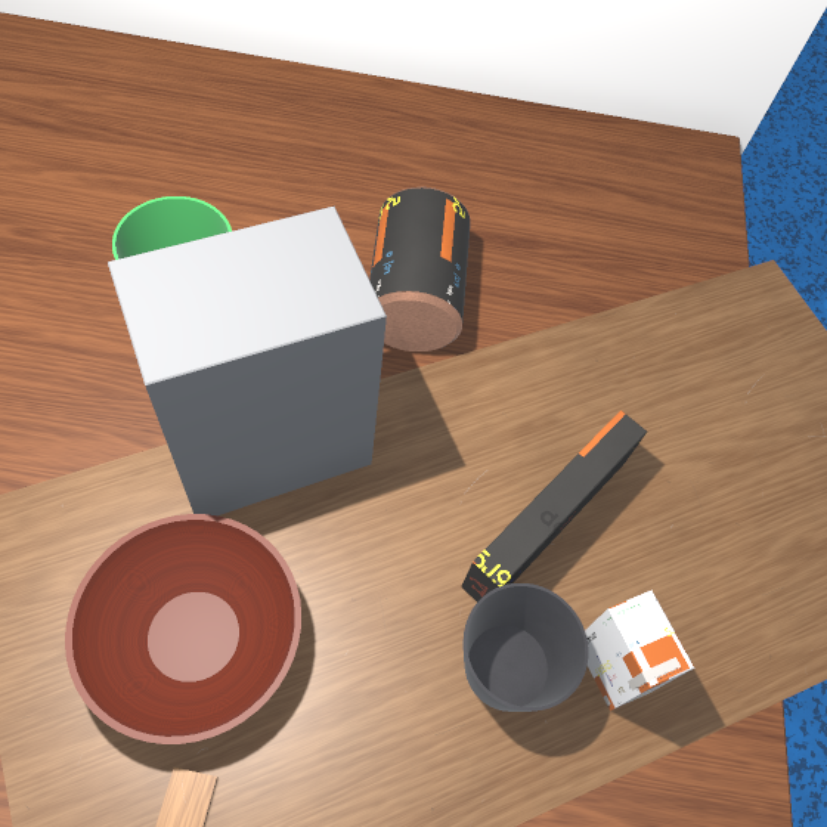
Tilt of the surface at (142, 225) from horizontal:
90°
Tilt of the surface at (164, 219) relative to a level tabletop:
90°
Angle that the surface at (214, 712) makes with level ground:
44°
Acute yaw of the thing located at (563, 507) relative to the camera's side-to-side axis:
46°
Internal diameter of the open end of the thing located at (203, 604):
13.1 centimeters
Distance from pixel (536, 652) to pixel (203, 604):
22.1 centimeters
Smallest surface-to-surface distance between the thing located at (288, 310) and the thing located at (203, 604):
0.9 centimeters
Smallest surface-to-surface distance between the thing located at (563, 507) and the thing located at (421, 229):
12.9 centimeters
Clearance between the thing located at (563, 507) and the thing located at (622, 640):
5.5 centimeters
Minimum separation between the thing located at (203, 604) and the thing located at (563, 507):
10.9 centimeters
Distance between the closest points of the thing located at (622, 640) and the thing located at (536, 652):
1.3 centimeters
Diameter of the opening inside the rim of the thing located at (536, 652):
7.1 centimeters
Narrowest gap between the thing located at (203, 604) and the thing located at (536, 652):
9.9 centimeters
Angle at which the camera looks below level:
61°
